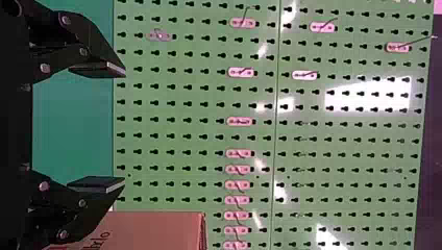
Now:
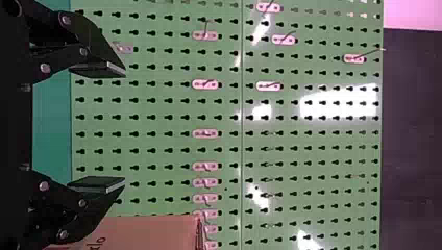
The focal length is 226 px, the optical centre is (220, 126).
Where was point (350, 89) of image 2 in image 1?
[392, 79]
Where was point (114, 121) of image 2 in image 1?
[152, 106]
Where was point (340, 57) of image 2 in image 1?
[382, 46]
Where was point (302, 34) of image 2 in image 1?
[343, 22]
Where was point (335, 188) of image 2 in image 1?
[369, 181]
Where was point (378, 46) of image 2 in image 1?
[427, 34]
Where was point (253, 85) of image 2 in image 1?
[289, 74]
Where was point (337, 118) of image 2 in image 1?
[375, 109]
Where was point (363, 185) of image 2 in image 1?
[399, 181]
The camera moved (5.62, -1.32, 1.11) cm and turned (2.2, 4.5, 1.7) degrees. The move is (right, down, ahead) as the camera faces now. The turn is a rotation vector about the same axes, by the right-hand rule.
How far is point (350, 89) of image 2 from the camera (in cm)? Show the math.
In image 1: (392, 79)
Lens distortion: small
Without the rotation = (392, 79) rotated by (-2.2, -4.5, -1.7) degrees = (363, 86)
Parallax in x = 363 - 350 = 13 px
Pixels from centre = 363 - 220 = 143 px
Depth = (focal length * move right - pixels from centre * move ahead) / parallax = (226 * 5.62 - 143 * 1.11) / 13 = (1270.12 - 158.73) / 13 = 1111.39 / 13 = 85.5 cm
